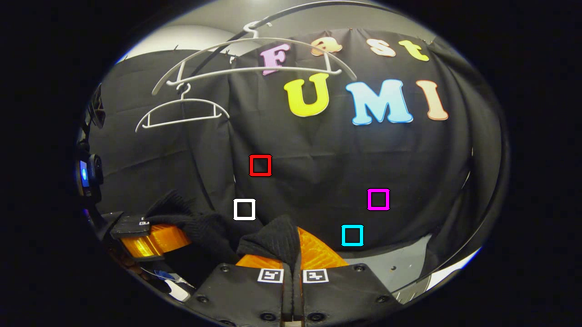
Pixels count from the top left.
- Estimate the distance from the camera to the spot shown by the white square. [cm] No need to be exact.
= 103
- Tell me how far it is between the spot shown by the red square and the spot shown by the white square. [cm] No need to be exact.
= 41
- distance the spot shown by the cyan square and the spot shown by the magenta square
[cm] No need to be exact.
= 34
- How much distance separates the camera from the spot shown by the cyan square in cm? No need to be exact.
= 82
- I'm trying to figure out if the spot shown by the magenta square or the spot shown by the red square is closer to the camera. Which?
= spot shown by the magenta square
